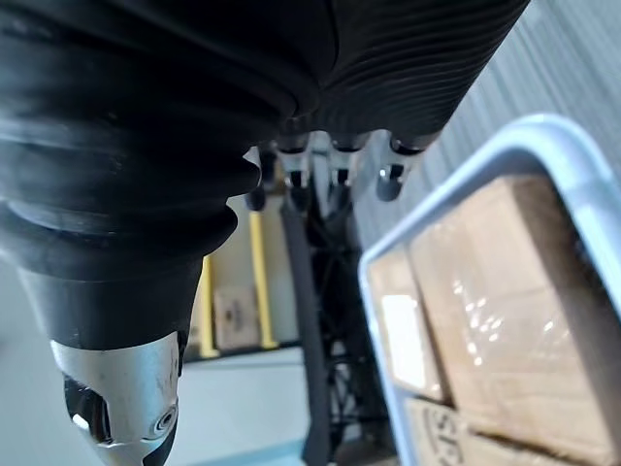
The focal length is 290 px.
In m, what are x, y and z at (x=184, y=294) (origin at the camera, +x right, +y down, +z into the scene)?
(-0.030, 0.012, 0.072)

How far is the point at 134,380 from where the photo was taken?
75mm

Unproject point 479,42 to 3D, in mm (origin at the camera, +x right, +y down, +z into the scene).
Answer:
(36, -42, 60)

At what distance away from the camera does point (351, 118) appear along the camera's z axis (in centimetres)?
8.2

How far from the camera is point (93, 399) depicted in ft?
0.24

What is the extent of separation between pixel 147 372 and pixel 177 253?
0.123ft

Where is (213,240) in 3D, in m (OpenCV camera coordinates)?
(-0.021, -0.001, 0.066)

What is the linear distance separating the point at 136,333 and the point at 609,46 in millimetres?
803

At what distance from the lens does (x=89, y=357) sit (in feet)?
0.22

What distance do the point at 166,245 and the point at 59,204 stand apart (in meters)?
0.02

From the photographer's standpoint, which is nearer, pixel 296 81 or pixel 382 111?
pixel 296 81

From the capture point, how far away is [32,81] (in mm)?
36

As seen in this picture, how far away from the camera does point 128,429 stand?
0.267 ft

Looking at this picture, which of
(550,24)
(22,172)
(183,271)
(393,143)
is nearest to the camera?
(22,172)

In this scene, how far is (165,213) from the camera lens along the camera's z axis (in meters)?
0.06

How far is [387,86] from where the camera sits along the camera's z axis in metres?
0.07

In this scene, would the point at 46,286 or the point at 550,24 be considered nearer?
the point at 46,286

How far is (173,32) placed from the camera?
38 millimetres

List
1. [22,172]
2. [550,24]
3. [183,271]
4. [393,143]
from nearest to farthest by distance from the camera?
[22,172] → [183,271] → [393,143] → [550,24]

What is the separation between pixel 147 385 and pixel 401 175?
12.9 cm

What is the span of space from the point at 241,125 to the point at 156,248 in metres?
0.03

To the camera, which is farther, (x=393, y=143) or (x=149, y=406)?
(x=393, y=143)
